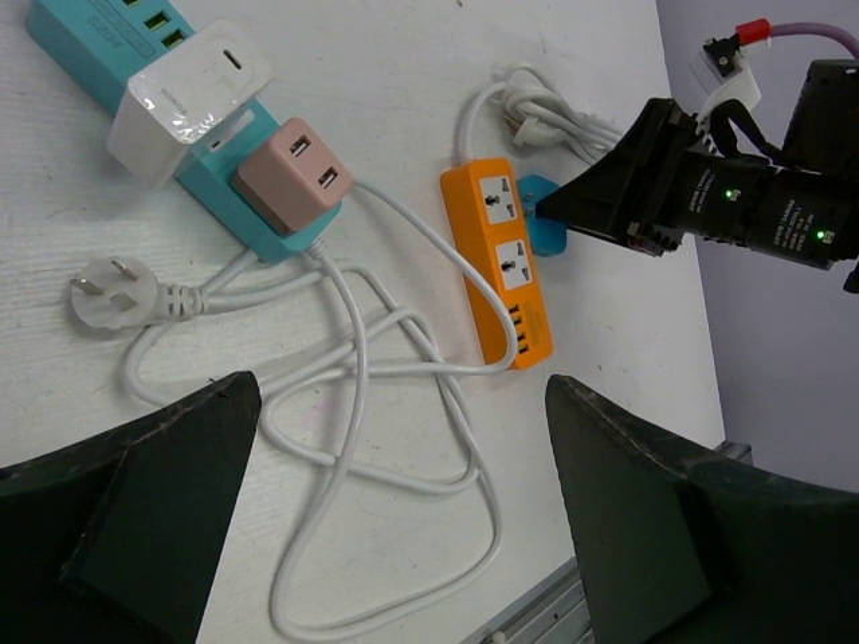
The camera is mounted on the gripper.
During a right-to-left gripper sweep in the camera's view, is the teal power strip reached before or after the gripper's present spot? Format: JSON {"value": "after"}
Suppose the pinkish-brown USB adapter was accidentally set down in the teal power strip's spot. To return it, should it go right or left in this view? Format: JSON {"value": "right"}
